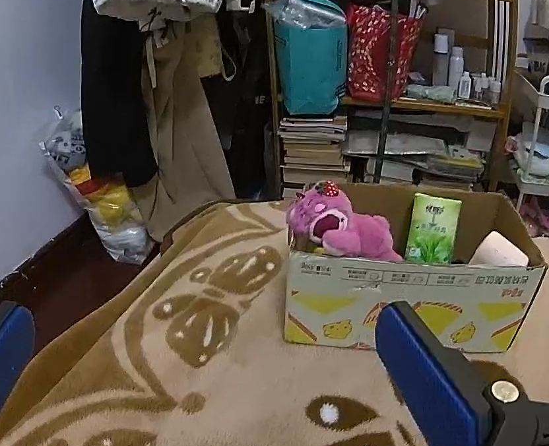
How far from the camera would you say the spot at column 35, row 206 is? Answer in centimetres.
105.4cm

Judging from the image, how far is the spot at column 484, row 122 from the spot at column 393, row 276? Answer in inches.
37.6in

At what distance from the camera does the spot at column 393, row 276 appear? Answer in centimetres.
32.8cm

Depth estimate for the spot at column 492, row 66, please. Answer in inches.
42.7in

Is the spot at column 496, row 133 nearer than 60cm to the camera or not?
no

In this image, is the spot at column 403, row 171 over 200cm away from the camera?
no

